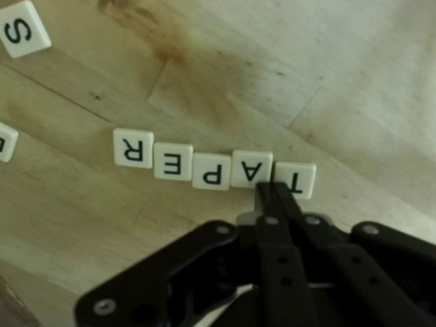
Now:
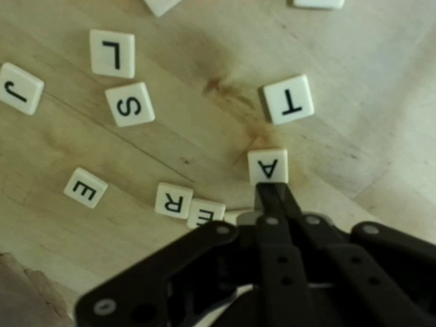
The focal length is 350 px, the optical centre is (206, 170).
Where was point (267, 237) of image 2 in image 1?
on the gripper
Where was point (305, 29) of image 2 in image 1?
out of view
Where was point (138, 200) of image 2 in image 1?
[54, 149]
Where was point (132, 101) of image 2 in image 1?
[20, 24]
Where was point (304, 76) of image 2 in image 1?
out of view
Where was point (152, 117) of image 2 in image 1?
[47, 43]
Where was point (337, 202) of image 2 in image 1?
[271, 132]
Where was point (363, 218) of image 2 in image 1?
[303, 150]
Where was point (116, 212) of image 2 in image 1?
[34, 165]
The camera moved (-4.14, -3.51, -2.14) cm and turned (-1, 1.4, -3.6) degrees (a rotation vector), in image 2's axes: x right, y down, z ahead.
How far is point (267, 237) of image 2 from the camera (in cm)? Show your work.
Match in image 1: it moves with the camera, so can't triangulate
Depth ≈ 11.3 cm
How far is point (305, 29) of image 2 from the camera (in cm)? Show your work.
Match in image 1: out of view, so can't triangulate
Depth ≈ 14.3 cm
